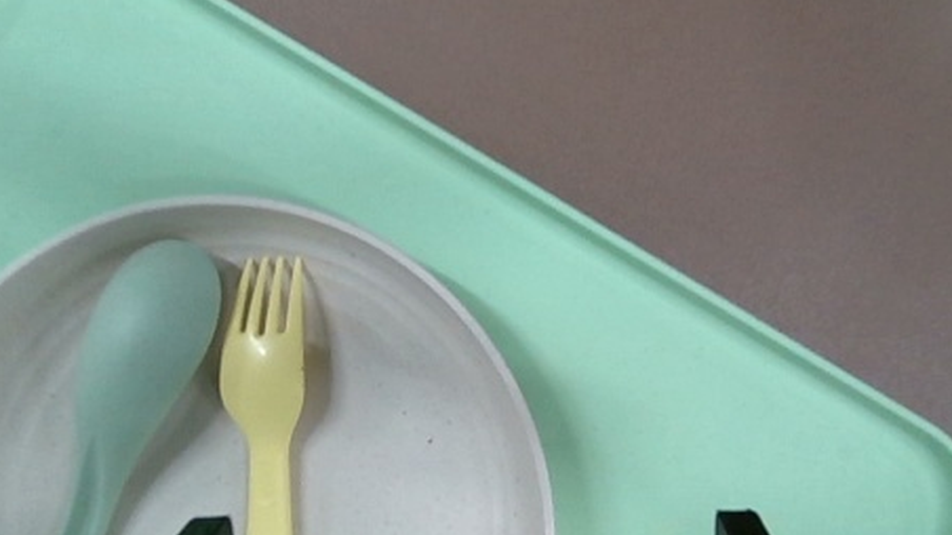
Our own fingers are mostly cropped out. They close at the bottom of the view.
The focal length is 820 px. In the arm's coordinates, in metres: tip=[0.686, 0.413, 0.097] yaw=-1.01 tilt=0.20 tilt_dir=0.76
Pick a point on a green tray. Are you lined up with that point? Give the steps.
Green tray: pixel (55, 83)
Where the gripper would land: (505, 453)
Offset right in the image ≈ -0.147 m
Offset up in the image ≈ 0.119 m
Image right, in the arm's axes = (cos(yaw), sin(yaw)) = (cos(-1.01), sin(-1.01)) = (0.532, -0.847)
Image up, in the arm's axes = (-sin(yaw), cos(yaw)) = (0.847, 0.532)
Move = offset right × image right + offset up × image up = -0.147 × (0.532, -0.847) + 0.119 × (0.847, 0.532) = (0.023, 0.188) m
Target = tip + move = (0.686, 0.413) + (0.023, 0.188) = (0.709, 0.601) m
Length of the move = √(0.023² + 0.188²) = 0.189 m
Lined up (within 0.02 m)? 0.189 ≥ 0.02, so no
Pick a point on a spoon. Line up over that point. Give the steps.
Spoon: pixel (154, 316)
Where the gripper would land: (505, 453)
Offset right in the image ≈ -0.098 m
Offset up in the image ≈ 0.043 m
Image right, in the arm's axes = (cos(yaw), sin(yaw)) = (cos(-1.01), sin(-1.01)) = (0.532, -0.847)
Image up, in the arm's axes = (-sin(yaw), cos(yaw)) = (0.847, 0.532)
Move = offset right × image right + offset up × image up = -0.098 × (0.532, -0.847) + 0.043 × (0.847, 0.532) = (-0.016, 0.106) m
Target = tip + move = (0.686, 0.413) + (-0.016, 0.106) = (0.670, 0.519) m
Length of the move = √((-0.016)² + 0.106²) = 0.107 m
Lined up to begin with (within 0.02 m)? 0.107 ≥ 0.02, so no
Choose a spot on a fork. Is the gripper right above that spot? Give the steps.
Fork: pixel (262, 378)
Where the gripper would land: (505, 453)
Offset right in the image ≈ -0.071 m
Offset up in the image ≈ 0.024 m
Image right, in the arm's axes = (cos(yaw), sin(yaw)) = (cos(-1.01), sin(-1.01)) = (0.532, -0.847)
Image up, in the arm's axes = (-sin(yaw), cos(yaw)) = (0.847, 0.532)
Move = offset right × image right + offset up × image up = -0.071 × (0.532, -0.847) + 0.024 × (0.847, 0.532) = (-0.017, 0.073) m
Target = tip + move = (0.686, 0.413) + (-0.017, 0.073) = (0.669, 0.486) m
Length of the move = √((-0.017)² + 0.073²) = 0.075 m
Lined up (within 0.02 m)? 0.075 ≥ 0.02, so no
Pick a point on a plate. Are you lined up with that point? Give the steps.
Plate: pixel (426, 517)
Where the gripper would land: (505, 453)
Offset right in the image ≈ -0.026 m
Offset up in the image ≈ -0.020 m
Image right, in the arm's axes = (cos(yaw), sin(yaw)) = (cos(-1.01), sin(-1.01)) = (0.532, -0.847)
Image up, in the arm's axes = (-sin(yaw), cos(yaw)) = (0.847, 0.532)
Move = offset right × image right + offset up × image up = -0.026 × (0.532, -0.847) + (-0.020) × (0.847, 0.532) = (-0.031, 0.011) m
Target = tip + move = (0.686, 0.413) + (-0.031, 0.011) = (0.655, 0.424) m
Length of the move = √((-0.031)² + 0.011²) = 0.033 m
Lined up (within 0.02 m)? 0.033 ≥ 0.02, so no
